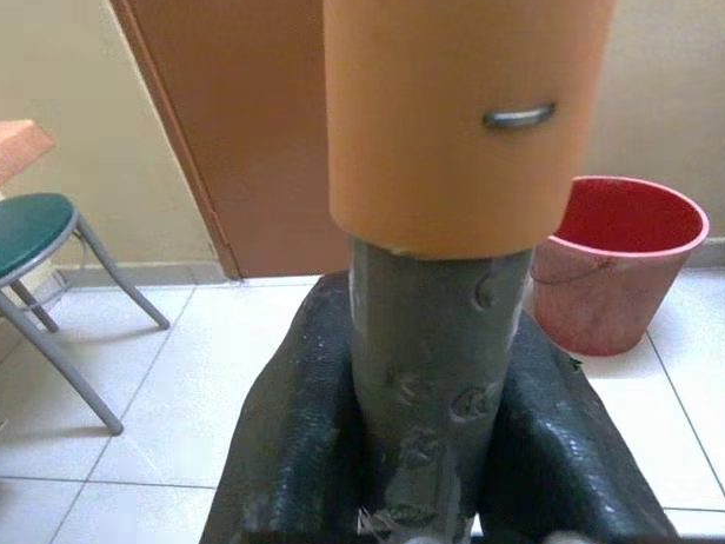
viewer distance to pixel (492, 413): 6.2 centimeters
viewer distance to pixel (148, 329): 127.7 centimeters
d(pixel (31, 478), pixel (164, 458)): 27.7 centimeters
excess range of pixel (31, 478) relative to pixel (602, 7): 93.6 centimeters
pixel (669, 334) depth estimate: 101.3 centimeters
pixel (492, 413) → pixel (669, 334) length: 115.2 centimeters
